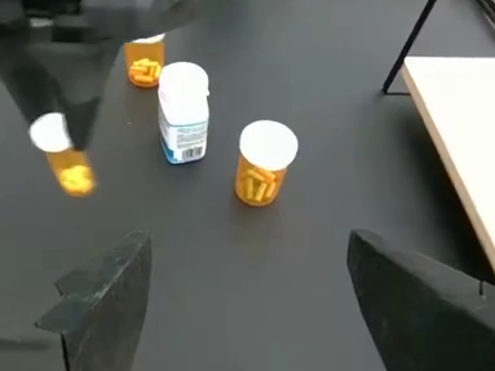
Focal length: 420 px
In the image, to move the barcode to the white bottle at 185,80, is the direction down or up? -> up
For the white cap at 268,144 to reach the white bottle, which vertical direction in the image does it need to move? -> up
Left or right: which way does the white cap at 268,144 travel to reach the white bottle in this shot? -> left
Using the barcode as the anchor, say whether the white cap at 268,144 is right or left of it in the image. -> right
Would a finger opening of 2.8cm be wide enough for the white cap at 268,144? Return a boolean. -> false
Is the white bottle wider than a width of 7cm? Return a boolean. -> false
